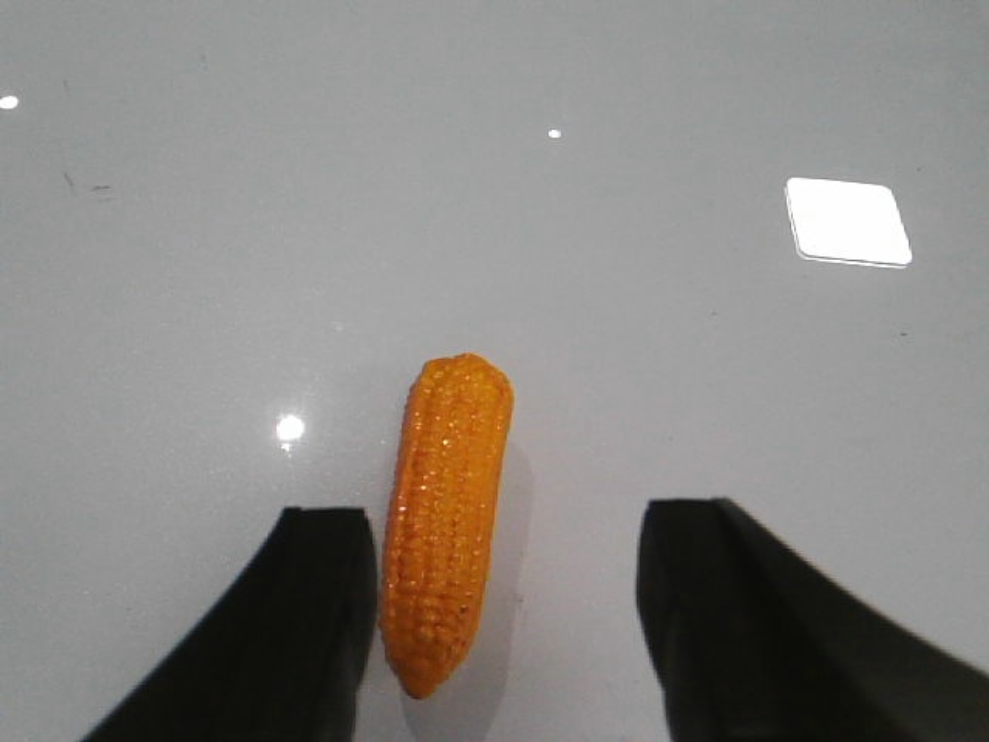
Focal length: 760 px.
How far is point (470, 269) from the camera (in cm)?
40.9
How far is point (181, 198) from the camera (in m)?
0.427
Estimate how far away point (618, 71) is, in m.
0.521
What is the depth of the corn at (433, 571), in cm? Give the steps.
Real span ≈ 13.4 cm
Edge pixels: (415, 697), (466, 355)
Span in the image = √((466 − 415)² + (697 − 355)²) = 346 px
Depth = focal length × real span / span in the image = 760 × 13.4 / 346 = 29.4 cm
